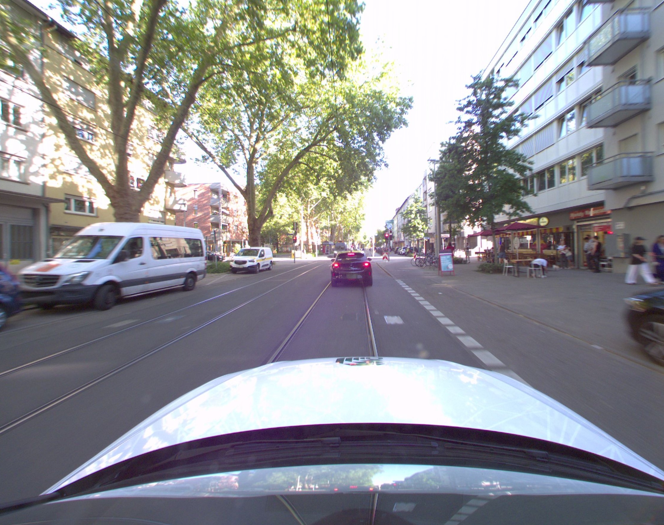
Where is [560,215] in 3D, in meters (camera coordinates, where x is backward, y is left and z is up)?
(-17.20, -14.69, 2.95)

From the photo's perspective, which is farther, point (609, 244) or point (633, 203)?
point (609, 244)

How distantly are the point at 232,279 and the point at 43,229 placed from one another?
13.4 metres

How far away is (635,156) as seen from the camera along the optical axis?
10040 mm

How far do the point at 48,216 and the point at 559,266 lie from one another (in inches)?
1230

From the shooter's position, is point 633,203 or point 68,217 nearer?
point 633,203

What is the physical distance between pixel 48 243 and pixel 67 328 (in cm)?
1836

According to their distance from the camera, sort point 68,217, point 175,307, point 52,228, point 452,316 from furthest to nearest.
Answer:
point 68,217 → point 52,228 → point 175,307 → point 452,316

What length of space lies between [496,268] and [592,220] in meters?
6.02

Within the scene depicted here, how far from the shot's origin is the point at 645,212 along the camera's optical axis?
10645mm

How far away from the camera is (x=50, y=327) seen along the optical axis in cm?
686

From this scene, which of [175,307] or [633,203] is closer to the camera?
[175,307]

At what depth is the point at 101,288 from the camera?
8.67 metres

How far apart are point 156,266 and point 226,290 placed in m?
2.51

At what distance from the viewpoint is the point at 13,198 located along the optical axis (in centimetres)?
1772

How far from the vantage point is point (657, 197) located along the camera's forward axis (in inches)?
390

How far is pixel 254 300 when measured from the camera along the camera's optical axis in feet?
30.3

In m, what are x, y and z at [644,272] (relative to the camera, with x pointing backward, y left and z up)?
(-8.79, -10.41, -0.35)

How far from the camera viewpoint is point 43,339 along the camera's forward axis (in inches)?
233

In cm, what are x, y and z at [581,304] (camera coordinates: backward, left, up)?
(-664, -612, -102)

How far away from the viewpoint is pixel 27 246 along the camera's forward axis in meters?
19.3

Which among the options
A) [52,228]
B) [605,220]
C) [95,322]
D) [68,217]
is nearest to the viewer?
[95,322]

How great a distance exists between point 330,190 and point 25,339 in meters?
26.6
